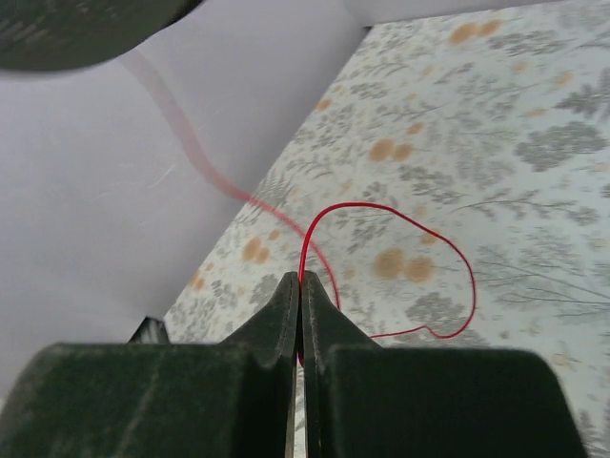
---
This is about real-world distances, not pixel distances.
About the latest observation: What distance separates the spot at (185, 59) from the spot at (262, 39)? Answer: Just about 147 mm.
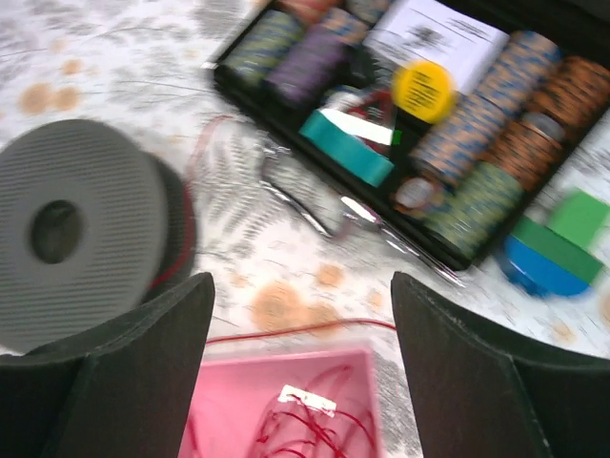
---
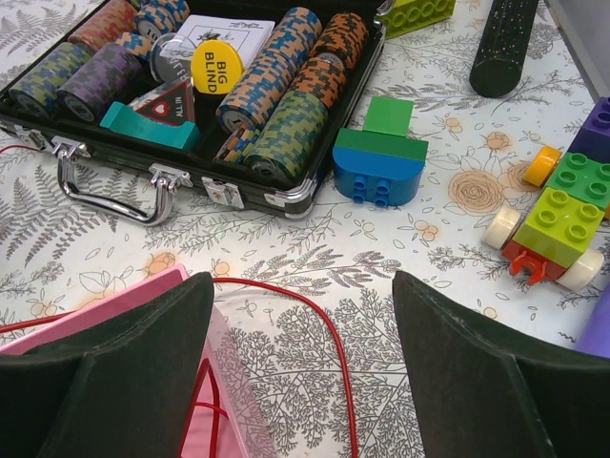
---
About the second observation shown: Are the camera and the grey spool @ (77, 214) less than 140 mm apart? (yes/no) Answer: No.
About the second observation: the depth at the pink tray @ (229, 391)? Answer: The camera is 320 mm from the pink tray @ (229, 391).
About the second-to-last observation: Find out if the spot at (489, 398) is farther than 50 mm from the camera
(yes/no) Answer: Yes.
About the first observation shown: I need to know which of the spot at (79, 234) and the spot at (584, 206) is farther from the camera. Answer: My answer is the spot at (79, 234).
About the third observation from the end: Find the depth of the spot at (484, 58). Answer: Looks like 472 mm.
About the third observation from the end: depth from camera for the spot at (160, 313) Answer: About 784 mm.
